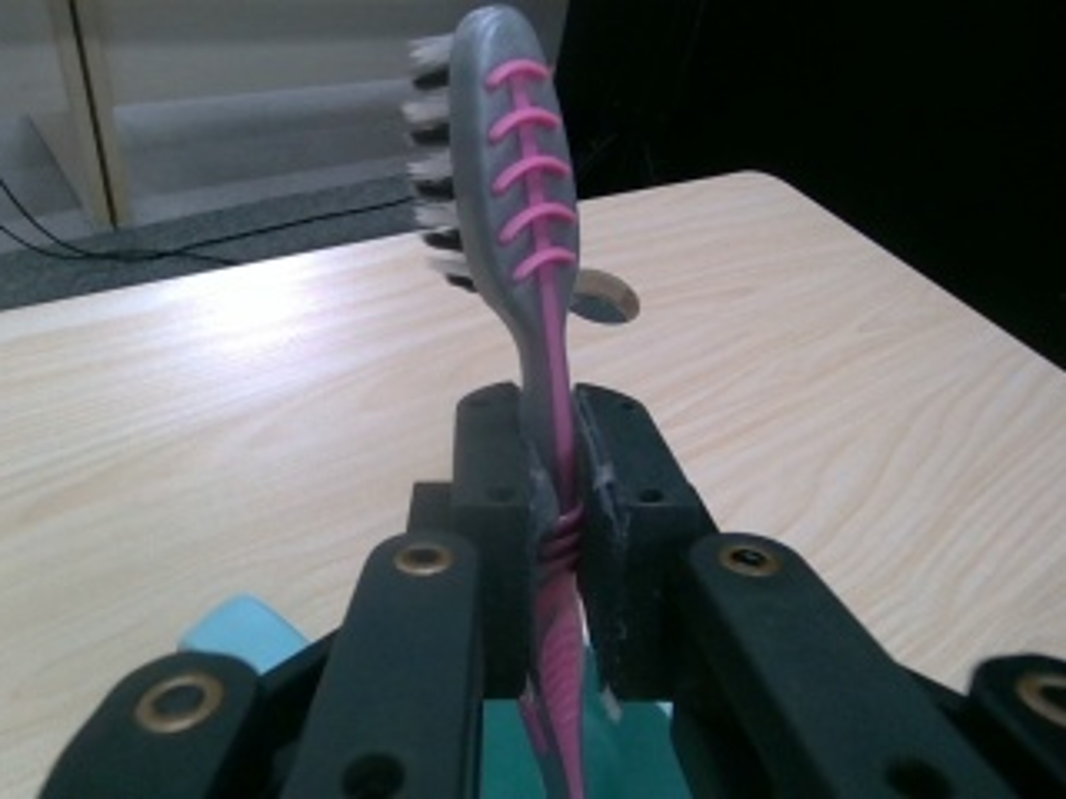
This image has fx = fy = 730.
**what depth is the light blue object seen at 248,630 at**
Roughly 22.6 centimeters

